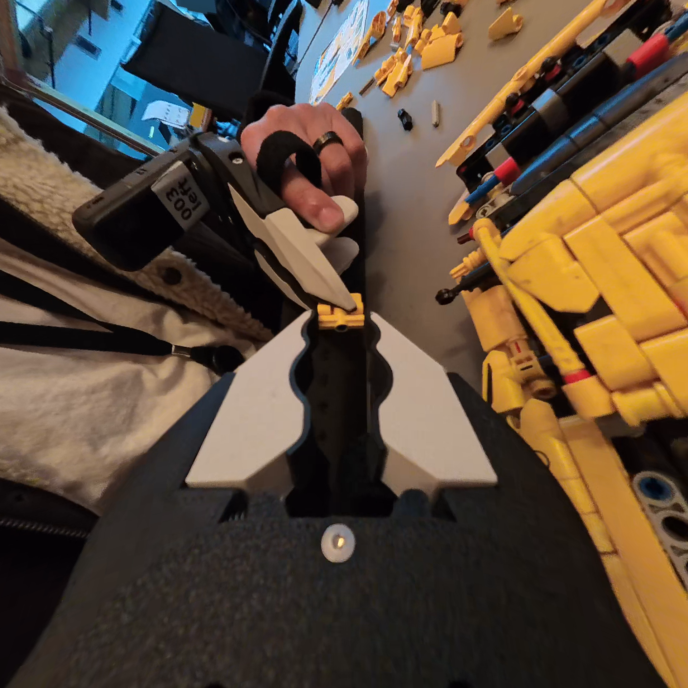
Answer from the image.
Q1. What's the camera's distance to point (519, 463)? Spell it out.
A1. Three inches.

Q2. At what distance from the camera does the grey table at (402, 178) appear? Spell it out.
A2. Nine inches.

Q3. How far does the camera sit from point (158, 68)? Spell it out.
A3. Thirty-three inches.

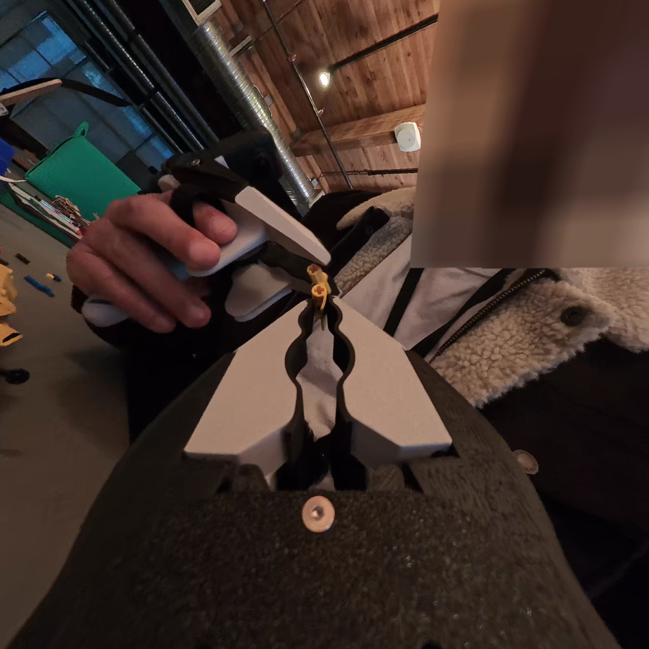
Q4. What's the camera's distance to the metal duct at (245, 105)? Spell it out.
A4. One hundred twenty-four inches.

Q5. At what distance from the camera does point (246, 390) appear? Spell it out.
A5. Three inches.

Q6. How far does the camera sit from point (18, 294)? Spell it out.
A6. Eleven inches.

